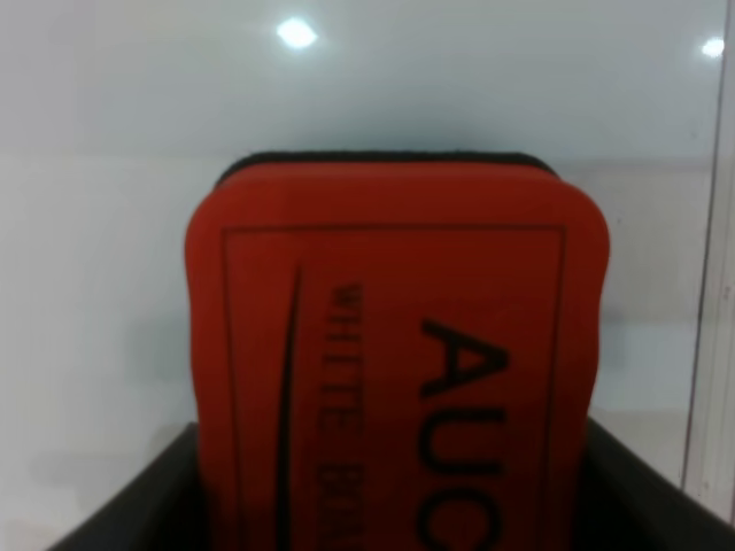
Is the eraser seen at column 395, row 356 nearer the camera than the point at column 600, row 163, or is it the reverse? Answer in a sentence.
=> Checking the eraser seen at column 395, row 356 against the point at column 600, row 163, the one with less depth is the eraser seen at column 395, row 356.
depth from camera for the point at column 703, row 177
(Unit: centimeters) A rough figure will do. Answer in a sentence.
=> As far as I can tell, the point at column 703, row 177 is 15 centimeters from the camera.
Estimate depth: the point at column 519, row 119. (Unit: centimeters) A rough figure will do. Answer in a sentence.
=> From the lens, the point at column 519, row 119 is about 14 centimeters away.
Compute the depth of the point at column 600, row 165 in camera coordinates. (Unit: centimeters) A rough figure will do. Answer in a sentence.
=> Along the camera's viewing axis, the point at column 600, row 165 is 15 centimeters out.
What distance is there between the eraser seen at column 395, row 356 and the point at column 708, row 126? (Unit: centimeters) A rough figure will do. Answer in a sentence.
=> Between the eraser seen at column 395, row 356 and the point at column 708, row 126, the distance is 10 centimeters.
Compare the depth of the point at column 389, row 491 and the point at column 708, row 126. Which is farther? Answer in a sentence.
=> Seen from the camera, of the point at column 389, row 491 and the point at column 708, row 126 the further one is the point at column 708, row 126.
